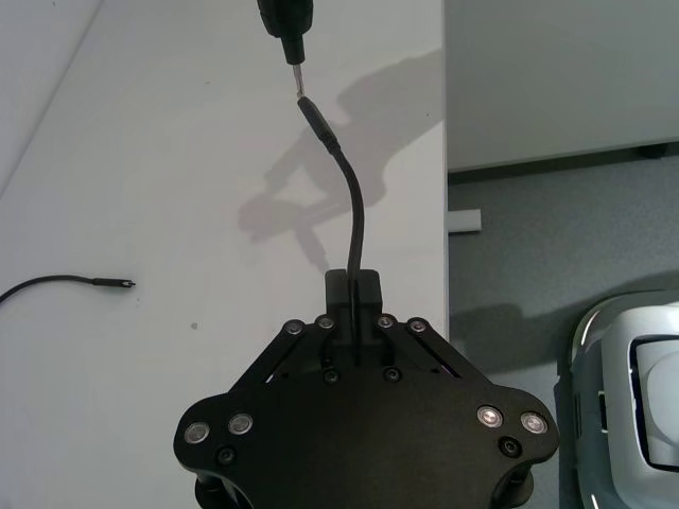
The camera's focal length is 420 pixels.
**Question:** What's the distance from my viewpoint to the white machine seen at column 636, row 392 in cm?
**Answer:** 75.8 cm

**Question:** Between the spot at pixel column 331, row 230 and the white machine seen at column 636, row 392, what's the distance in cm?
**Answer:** 76.7 cm

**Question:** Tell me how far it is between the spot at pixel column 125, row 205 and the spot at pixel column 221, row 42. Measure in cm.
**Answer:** 21.1 cm

